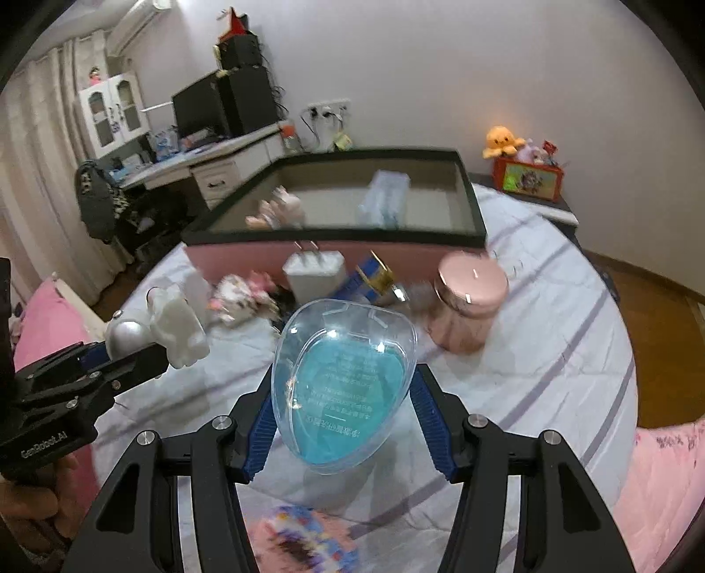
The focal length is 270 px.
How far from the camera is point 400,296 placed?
0.626 ft

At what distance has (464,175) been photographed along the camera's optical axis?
0.836 feet

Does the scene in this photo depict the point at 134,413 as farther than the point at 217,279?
No

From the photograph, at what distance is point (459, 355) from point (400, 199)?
5.04 inches

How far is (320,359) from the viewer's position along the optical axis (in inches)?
4.80

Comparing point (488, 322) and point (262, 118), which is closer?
point (488, 322)

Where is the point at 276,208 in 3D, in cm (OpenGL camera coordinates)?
(-7.4, 9.9, -27.0)

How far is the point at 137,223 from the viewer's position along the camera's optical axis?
53.72 inches

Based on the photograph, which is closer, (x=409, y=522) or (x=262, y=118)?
(x=409, y=522)

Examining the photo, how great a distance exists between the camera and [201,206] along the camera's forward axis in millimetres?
2019

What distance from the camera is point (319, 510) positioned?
111 mm

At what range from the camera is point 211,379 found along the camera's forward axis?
17.9 centimetres

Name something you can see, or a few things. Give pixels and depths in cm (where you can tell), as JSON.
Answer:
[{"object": "rose-gold jar", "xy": [467, 304], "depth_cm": 14.1}, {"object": "plush toy", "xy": [278, 210], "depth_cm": 27.1}, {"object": "clear egg-shaped case", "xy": [348, 344]}, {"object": "white plug", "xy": [315, 273], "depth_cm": 18.0}, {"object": "clear packet", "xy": [384, 199]}]

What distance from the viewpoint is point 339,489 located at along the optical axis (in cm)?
11.9

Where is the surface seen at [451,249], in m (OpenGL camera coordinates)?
(0.073, 0.037, -0.177)

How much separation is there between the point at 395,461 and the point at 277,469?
6.6 cm

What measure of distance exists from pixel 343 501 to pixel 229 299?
168 millimetres

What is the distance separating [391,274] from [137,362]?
158 millimetres
